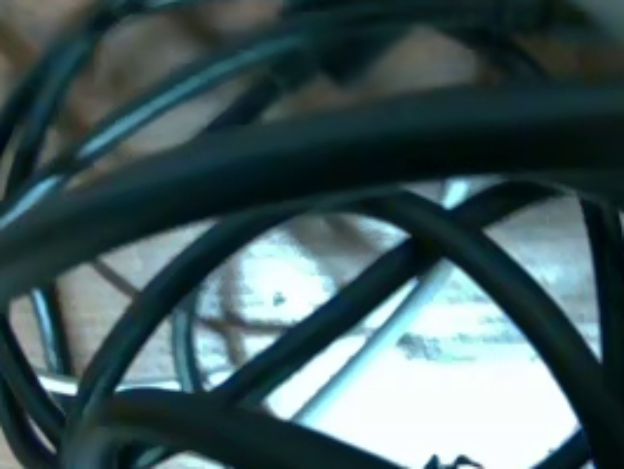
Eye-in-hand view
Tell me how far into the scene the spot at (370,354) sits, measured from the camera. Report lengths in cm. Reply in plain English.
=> Looking through the camera, the spot at (370,354) is about 14 cm away.
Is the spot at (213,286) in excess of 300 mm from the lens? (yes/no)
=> no
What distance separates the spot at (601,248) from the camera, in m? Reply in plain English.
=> The spot at (601,248) has a depth from the camera of 0.12 m.
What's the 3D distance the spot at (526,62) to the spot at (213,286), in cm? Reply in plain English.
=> From the spot at (526,62) to the spot at (213,286) it is 7 cm.
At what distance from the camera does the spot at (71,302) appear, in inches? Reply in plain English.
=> Relative to the camera, the spot at (71,302) sits at a depth of 6 in.
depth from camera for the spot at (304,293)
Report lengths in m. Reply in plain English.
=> From where the picture was taken, the spot at (304,293) is about 0.15 m away.
